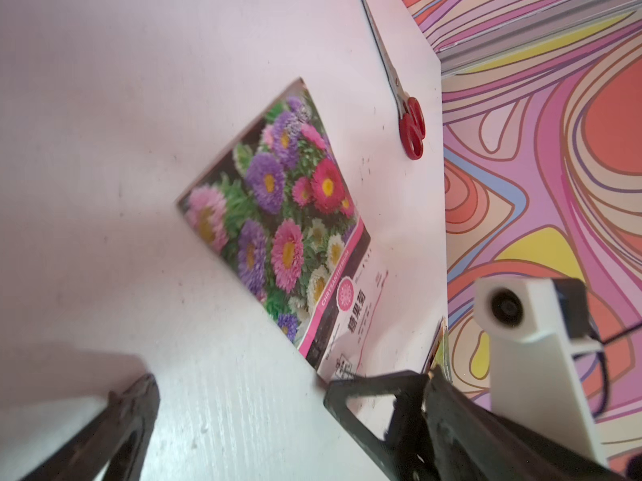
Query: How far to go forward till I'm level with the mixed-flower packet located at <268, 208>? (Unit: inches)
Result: 2.7
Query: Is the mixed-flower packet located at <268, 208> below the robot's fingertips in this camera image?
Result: no
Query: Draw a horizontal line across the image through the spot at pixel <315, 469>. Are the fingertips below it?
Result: no
